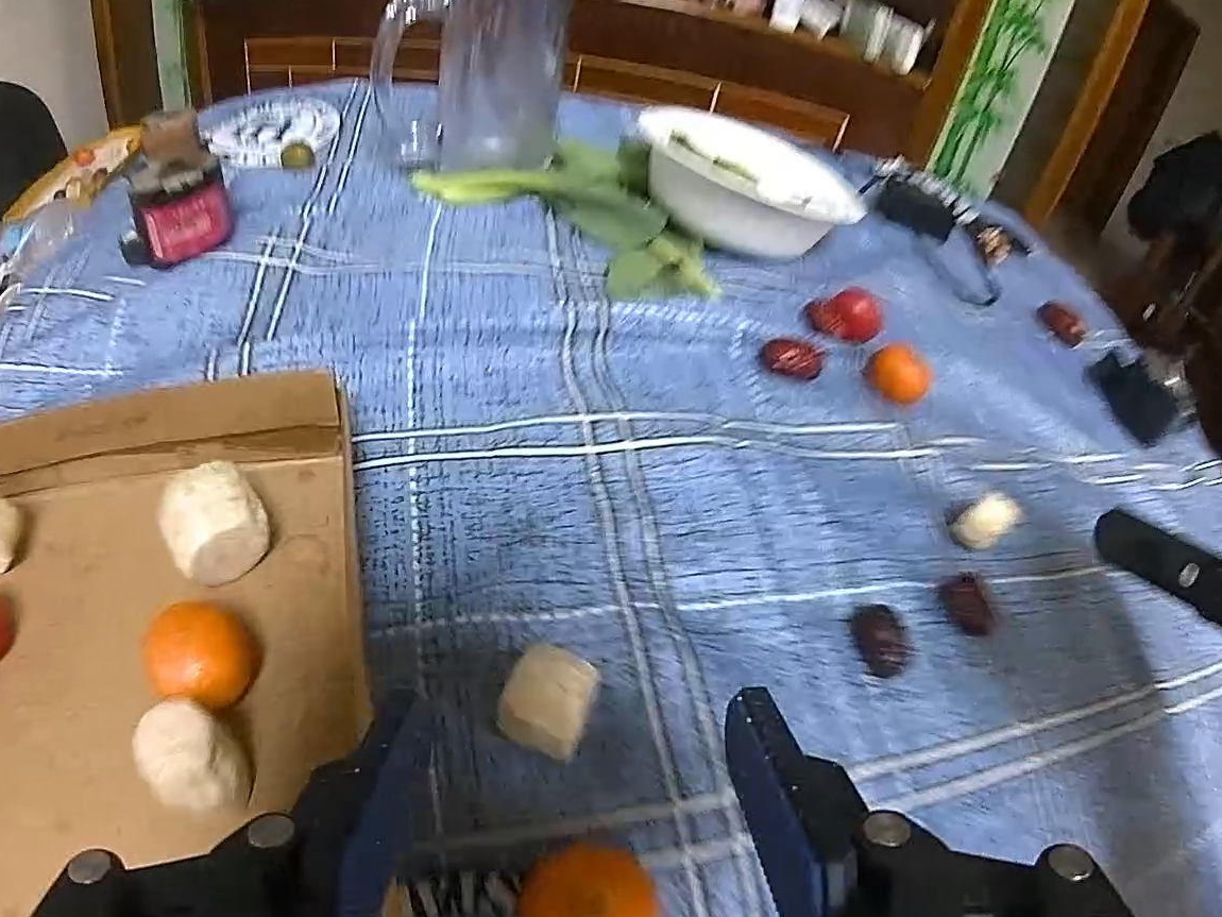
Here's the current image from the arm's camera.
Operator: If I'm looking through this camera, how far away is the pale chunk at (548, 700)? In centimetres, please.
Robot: 17.0 centimetres.
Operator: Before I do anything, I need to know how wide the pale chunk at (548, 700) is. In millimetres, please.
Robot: 25 millimetres.
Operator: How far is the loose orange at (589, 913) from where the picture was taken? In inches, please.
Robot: 5.3 inches.
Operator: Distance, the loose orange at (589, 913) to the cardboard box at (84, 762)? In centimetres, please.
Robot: 15.8 centimetres.
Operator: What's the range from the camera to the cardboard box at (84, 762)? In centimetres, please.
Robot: 15.0 centimetres.
